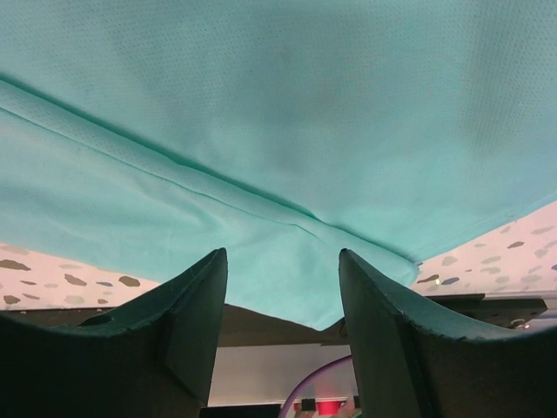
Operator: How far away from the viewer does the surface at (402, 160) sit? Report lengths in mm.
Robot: 174 mm.
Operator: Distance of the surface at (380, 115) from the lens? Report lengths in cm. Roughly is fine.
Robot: 15 cm.
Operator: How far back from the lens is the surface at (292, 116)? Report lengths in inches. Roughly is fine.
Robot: 6 in.
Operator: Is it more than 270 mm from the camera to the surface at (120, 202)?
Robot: Nope.
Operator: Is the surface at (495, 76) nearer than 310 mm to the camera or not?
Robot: Yep.
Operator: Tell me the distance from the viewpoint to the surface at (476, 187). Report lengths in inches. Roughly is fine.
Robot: 8 in.
